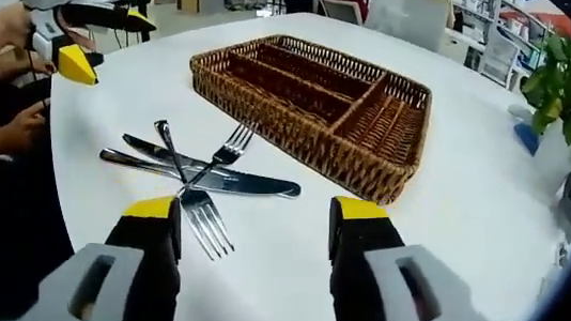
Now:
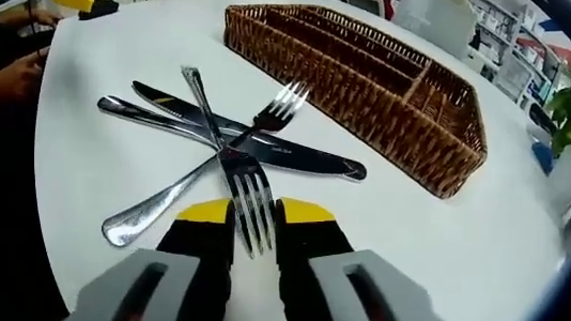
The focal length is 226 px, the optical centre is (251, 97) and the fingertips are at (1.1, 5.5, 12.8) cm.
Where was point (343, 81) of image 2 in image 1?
[280, 119]
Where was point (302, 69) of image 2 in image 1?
[250, 110]
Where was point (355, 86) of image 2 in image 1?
[288, 122]
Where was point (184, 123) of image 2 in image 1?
[163, 165]
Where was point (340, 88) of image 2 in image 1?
[279, 124]
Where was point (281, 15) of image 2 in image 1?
[239, 55]
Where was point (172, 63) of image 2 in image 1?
[152, 111]
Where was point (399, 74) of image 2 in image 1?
[339, 99]
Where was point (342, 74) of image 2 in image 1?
[279, 113]
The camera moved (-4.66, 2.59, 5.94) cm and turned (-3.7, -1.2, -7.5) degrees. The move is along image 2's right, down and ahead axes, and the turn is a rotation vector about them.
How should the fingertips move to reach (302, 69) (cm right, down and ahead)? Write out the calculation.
Same point in image 1: (250, 110)
Lens distortion: small
Without the rotation = (250, 110) rotated by (3.7, 1.2, 7.5) degrees = (254, 96)
Shift in x = 254 - 302 = -48 px
Pixels from centre = 254 - 251 = 3 px
Depth = (focal length * move right - pixels from centre * move ahead) / shift = (226 * (-4.66) - 3 * 5.94) / (-48) = (-1053.16 - 17.82) / (-48) = -1070.98 / (-48) = 22.3 cm
Right of the camera: about 5.1 cm
Down from the camera: about -2.9 cm
From the fingertips = (right, down, depth) - fingertips = (5.1, -2.9, 22.3) - (1.1, 5.5, 12.8) = (4.0, -8.4, 9.5) cm
Between the fingers? no
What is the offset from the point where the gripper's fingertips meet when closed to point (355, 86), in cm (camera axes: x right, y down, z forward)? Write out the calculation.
Same point in image 1: (288, 122)
Lens distortion: too large to triangulate
Depth by eye: about 18.0 cm
Right of the camera: about 9.0 cm
Down from the camera: about -1.0 cm
From the fingertips = (right, down, depth) - fingertips = (9.0, -1.0, 18.0) - (1.1, 5.5, 12.8) = (7.9, -6.5, 5.2) cm
Between the fingers? no
